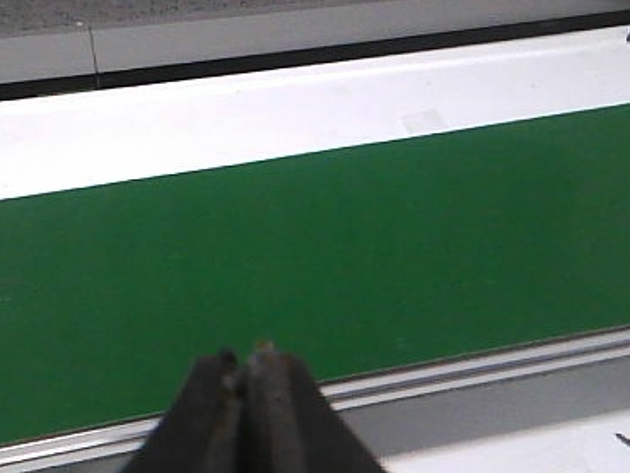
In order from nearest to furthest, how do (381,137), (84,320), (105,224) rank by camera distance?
1. (84,320)
2. (105,224)
3. (381,137)

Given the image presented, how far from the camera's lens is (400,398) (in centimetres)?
37.6

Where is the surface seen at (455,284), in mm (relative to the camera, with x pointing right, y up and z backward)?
(65, -22, -401)

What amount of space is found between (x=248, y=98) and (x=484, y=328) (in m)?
0.29

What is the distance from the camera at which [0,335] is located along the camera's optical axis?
0.37 meters

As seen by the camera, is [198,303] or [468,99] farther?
[468,99]

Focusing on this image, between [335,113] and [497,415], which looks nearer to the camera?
[497,415]

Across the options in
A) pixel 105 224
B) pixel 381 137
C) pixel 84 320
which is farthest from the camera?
pixel 381 137

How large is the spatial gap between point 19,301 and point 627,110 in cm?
35.1

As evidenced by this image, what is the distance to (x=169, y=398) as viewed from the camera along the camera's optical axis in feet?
1.16

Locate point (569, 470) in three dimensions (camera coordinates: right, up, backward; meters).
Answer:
(0.120, -0.111, -0.414)

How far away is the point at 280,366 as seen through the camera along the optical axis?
111 mm

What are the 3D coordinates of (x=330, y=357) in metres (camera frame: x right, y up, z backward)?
(0.006, -0.053, -0.368)

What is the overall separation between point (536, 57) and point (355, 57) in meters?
0.14

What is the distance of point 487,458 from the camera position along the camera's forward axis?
0.42 metres

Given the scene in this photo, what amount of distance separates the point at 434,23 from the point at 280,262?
32.1cm

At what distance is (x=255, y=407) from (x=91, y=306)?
0.946ft

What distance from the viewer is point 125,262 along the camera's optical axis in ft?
1.32

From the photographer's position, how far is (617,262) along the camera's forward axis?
1.364ft

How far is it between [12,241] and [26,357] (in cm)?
7.3

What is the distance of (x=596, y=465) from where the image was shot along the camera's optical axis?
1.370 feet

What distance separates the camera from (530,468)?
414 millimetres
